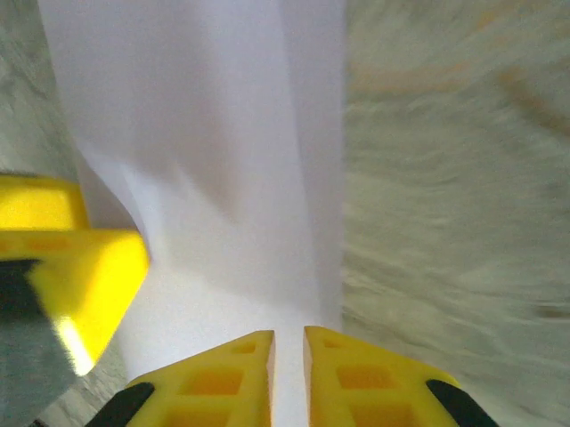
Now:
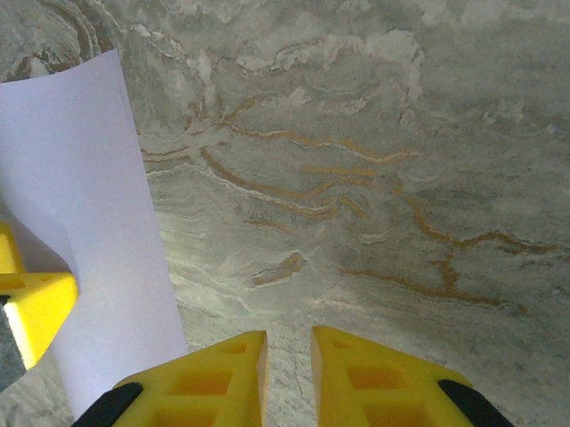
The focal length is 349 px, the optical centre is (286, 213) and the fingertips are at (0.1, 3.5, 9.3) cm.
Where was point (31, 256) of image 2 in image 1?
[97, 208]
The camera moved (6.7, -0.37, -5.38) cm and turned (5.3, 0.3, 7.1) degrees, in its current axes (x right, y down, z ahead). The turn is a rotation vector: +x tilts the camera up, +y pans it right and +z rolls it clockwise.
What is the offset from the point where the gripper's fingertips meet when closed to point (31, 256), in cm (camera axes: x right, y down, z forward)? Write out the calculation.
Same point in image 1: (97, 208)
Lens distortion: small
With the camera's turn undone = (97, 208) rotated by (-5.3, -0.3, -7.1) degrees = (96, 264)
Parallax in x = 96 − 31 = 65 px
Pixels from centre = 96 − 286 = -190 px
Depth = (focal length × move right − pixels from centre × move ahead) ÷ parallax = (349 × 6.7 − (-190) × (-5.38)) ÷ 65 = (2338.3 − 1022.2) ÷ 65 = 1316.1 ÷ 65 = 20.2 cm
Right of the camera ≈ -14.9 cm
Down from the camera ≈ 2.5 cm
From the fingertips = (right, down, depth) − fingertips = (-14.9, 2.5, 20.2) − (0.1, 3.5, 9.3) = (-15.0, -1.0, 10.9) cm
Between the fingers? no
